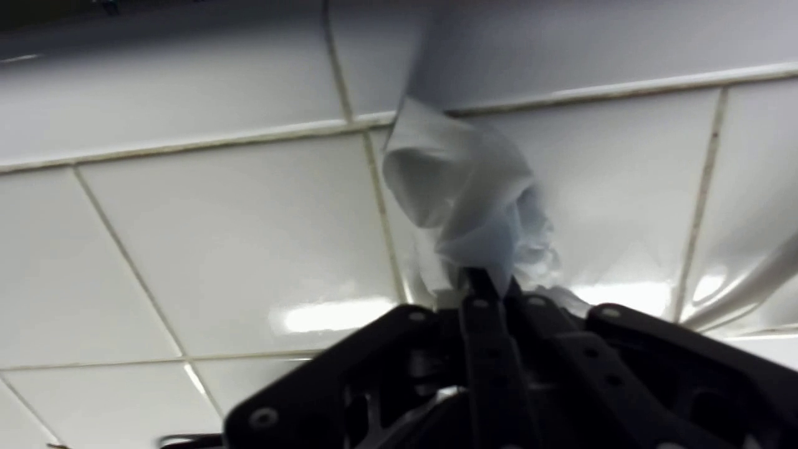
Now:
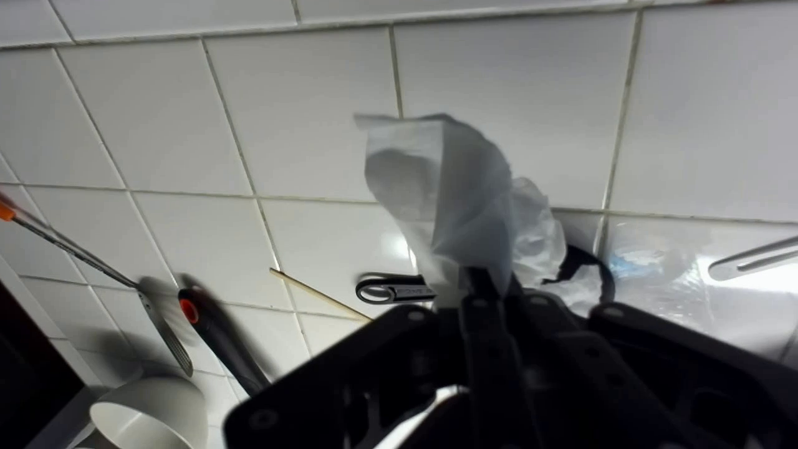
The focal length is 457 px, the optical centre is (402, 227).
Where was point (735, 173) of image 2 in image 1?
hidden
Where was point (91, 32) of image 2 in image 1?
out of view
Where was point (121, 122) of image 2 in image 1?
out of view
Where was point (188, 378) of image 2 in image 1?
out of view
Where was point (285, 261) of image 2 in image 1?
[61, 435]
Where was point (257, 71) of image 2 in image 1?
out of view
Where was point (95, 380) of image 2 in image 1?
out of view
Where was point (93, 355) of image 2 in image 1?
out of view
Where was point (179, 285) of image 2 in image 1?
out of view
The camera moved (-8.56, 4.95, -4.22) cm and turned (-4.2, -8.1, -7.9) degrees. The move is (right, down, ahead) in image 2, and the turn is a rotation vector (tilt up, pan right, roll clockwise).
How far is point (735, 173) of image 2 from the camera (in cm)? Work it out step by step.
In image 1: hidden, so can't triangulate
Depth ~ 22.1 cm
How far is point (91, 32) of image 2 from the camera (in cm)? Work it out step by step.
In image 1: out of view, so can't triangulate
Depth ~ 27.3 cm
